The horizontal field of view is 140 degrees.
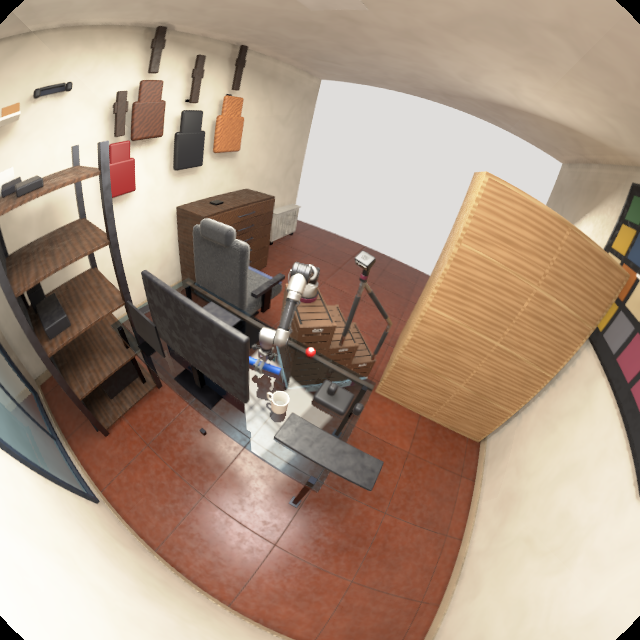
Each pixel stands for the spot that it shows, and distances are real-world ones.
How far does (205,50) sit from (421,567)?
4.890 meters

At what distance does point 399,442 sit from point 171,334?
1.988 meters

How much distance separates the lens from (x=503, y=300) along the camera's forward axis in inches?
57.40

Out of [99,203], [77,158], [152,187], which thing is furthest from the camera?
[152,187]

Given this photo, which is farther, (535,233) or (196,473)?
(196,473)

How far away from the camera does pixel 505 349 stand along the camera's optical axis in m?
1.605

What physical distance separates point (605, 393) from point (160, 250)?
4.093m

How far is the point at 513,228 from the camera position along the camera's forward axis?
1.211m

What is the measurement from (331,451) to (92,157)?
2757 millimetres

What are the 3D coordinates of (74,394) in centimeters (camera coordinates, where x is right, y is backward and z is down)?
(-159.0, -112.3, 48.3)

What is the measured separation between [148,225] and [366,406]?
9.331 ft

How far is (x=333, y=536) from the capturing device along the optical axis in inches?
55.01

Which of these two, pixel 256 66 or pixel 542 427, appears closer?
pixel 542 427

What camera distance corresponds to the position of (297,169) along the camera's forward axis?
4088mm

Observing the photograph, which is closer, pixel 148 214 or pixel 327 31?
pixel 327 31

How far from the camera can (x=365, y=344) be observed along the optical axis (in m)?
2.381

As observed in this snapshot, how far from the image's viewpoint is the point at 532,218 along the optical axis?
1114mm

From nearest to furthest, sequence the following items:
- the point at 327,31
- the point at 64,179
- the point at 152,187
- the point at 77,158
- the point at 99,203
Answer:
the point at 64,179 < the point at 77,158 < the point at 327,31 < the point at 99,203 < the point at 152,187

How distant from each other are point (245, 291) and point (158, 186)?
1557 millimetres

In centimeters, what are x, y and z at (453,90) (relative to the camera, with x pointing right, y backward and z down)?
(148.5, -185.2, -255.2)

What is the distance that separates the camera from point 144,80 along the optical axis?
1.142 m

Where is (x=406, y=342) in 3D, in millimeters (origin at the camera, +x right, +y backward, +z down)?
(690, -2014, 179)

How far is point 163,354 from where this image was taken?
4.401 feet
